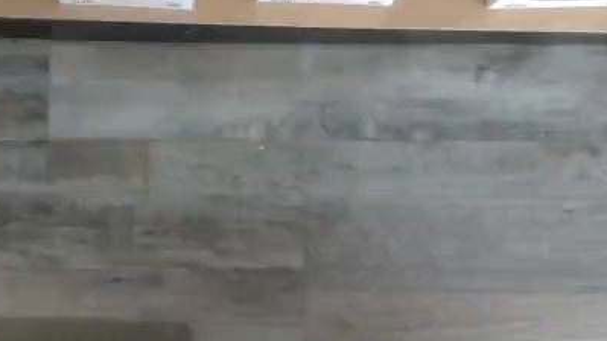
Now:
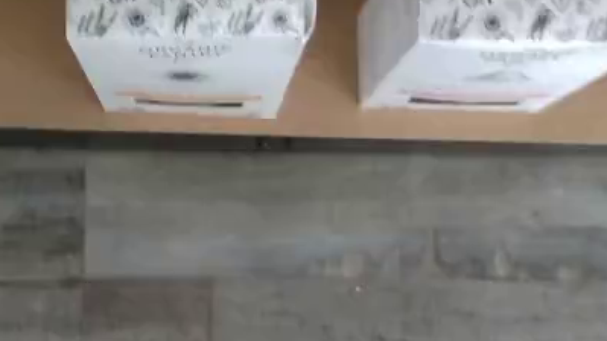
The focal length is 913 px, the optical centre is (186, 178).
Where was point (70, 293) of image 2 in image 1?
[37, 151]
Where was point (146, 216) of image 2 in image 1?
[97, 92]
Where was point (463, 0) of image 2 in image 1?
out of view
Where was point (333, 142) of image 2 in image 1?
[244, 34]
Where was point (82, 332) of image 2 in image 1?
[47, 181]
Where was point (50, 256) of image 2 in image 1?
[22, 123]
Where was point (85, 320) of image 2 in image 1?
[49, 171]
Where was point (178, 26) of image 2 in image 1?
out of view
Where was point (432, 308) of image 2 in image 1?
[317, 161]
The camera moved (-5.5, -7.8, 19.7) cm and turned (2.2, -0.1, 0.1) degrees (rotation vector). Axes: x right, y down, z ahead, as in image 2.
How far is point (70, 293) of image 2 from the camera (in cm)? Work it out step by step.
In image 1: (37, 151)
Lens distortion: small
With the camera's turn undone = (37, 151) rotated by (-2.2, 0.1, -0.1) degrees = (39, 186)
Shift in y = 186 - 293 = -107 px
Pixels from centre = 186 - 178 = 8 px
Depth = (focal length × move down - pixels from centre × move ahead) / shift = (913 × (-7.8) - 8 × 19.7) / (-107) = (-7121.4 - 157.6) / (-107) = -7279 / (-107) = 68.0 cm
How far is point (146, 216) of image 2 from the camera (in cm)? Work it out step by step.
In image 1: (97, 92)
Lens distortion: small
With the camera's turn undone = (97, 92) rotated by (-2.2, 0.1, -0.1) degrees = (99, 127)
Shift in y = 127 - 216 = -89 px
Pixels from centre = 127 - 178 = -51 px
Depth = (focal length × move down - pixels from centre × move ahead) / shift = (913 × (-7.8) - (-51) × 19.7) / (-89) = (-7121.4 - (-1004.7)) / (-89) = -6116.7 / (-89) = 68.7 cm
